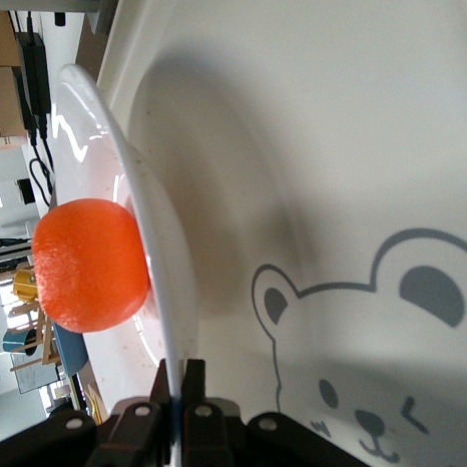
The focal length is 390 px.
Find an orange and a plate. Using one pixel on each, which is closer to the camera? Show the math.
Orange: pixel (90, 266), depth ≈ 18.0 cm
Plate: pixel (97, 165), depth ≈ 24.0 cm
Compare the depths: 18.0 < 24.0
Closer to the camera: orange
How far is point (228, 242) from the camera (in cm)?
18.4
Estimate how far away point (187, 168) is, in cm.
20.5
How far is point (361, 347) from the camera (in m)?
0.124
